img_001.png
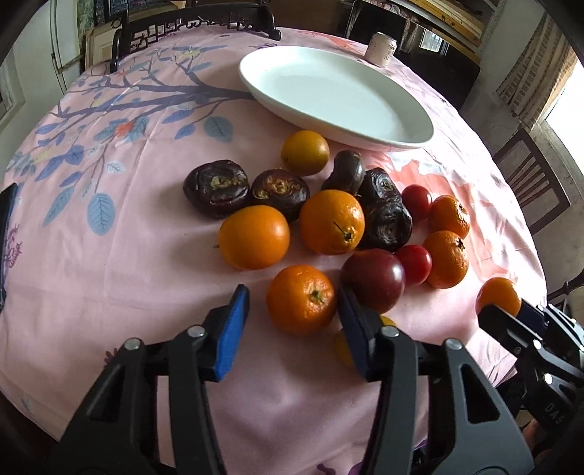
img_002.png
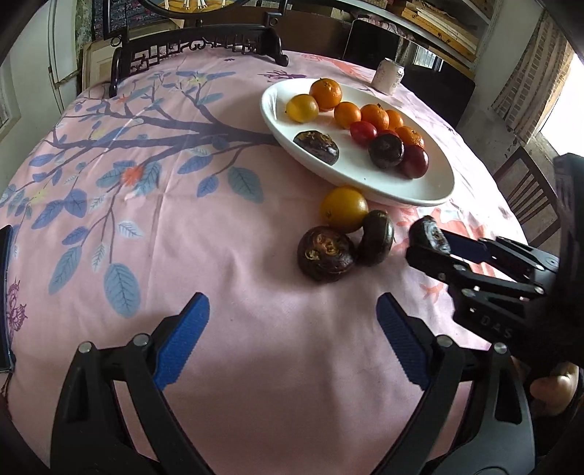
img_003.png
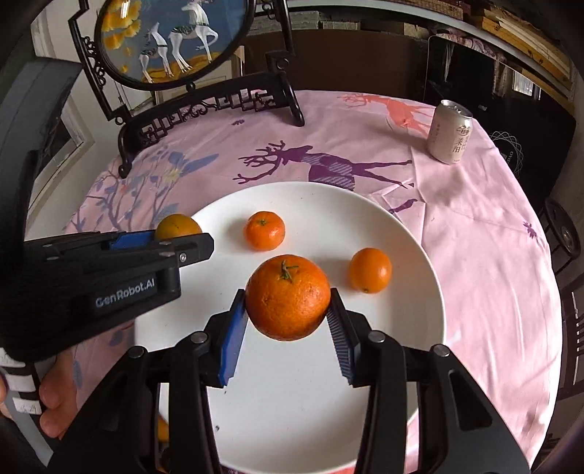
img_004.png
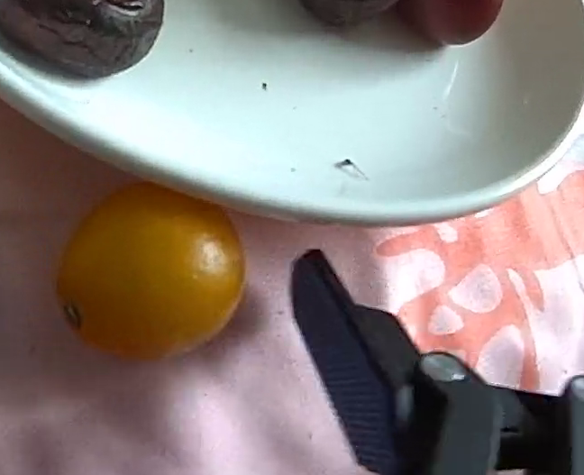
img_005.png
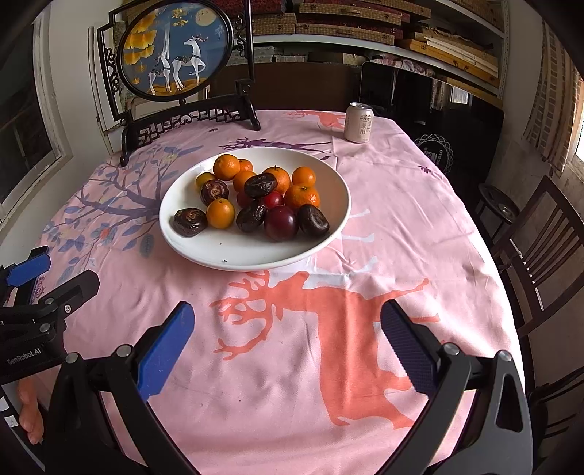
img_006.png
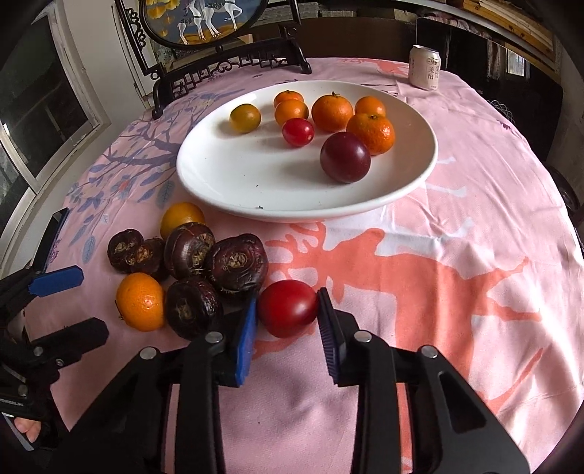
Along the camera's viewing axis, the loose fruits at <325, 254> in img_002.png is 0.142 metres out.
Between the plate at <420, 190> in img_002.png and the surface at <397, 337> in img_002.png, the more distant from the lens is the plate at <420, 190> in img_002.png.
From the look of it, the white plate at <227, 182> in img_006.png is 0.195 metres from the camera.
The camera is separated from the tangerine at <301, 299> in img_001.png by 0.103 metres.
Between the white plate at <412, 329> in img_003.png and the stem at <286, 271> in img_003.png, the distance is 0.121 metres.
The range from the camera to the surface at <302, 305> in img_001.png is 0.102 metres.
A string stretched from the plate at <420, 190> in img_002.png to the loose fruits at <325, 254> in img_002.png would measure 0.162 metres.
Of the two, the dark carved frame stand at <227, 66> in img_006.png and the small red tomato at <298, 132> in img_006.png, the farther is the dark carved frame stand.
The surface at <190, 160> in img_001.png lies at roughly 0.164 metres from the camera.
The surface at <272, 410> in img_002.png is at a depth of 0.098 metres.
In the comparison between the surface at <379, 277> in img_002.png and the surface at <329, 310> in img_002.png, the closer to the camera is the surface at <329, 310> in img_002.png.
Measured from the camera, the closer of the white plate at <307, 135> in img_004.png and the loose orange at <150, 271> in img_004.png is the loose orange.
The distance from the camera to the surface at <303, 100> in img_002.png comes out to 0.222 metres.
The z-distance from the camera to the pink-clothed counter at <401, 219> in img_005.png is 0.293 metres.
